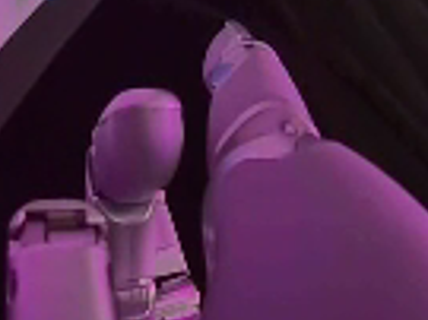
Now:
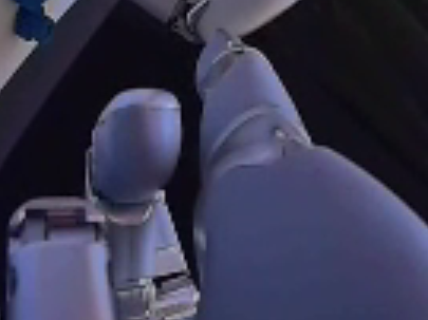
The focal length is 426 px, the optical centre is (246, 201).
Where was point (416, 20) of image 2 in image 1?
out of view
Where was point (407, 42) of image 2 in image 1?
[418, 32]
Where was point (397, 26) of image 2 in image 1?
[409, 15]
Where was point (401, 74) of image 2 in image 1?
[411, 63]
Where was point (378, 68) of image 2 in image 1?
[388, 55]
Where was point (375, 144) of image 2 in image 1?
[383, 130]
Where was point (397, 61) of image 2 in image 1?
[408, 50]
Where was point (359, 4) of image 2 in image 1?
out of view
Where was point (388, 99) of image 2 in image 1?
[397, 87]
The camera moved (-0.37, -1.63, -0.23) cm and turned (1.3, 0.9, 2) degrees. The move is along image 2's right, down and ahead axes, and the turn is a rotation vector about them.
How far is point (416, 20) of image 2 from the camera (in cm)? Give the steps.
In image 1: out of view, so can't triangulate
Depth ≈ 155.7 cm
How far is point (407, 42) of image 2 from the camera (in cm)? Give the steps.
In image 1: (418, 32)
Lens distortion: too large to triangulate
Depth ≈ 144.4 cm
